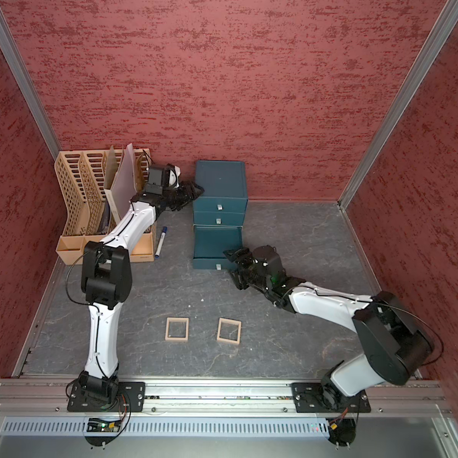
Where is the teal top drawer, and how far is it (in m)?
(236, 205), 0.962 m
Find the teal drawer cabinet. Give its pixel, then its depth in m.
(223, 201), 0.963 m
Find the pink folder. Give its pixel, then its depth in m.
(124, 187), 0.930 m
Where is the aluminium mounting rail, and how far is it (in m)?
(166, 399), 0.768 m
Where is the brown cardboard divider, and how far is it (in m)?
(110, 157), 0.995 m
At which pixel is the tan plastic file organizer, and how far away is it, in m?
(81, 173), 0.991 m
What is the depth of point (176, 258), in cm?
105.0
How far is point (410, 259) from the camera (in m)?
0.89
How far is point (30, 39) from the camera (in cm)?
78.2
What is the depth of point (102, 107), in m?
0.94
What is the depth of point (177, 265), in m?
1.02
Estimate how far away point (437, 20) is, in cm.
74.7
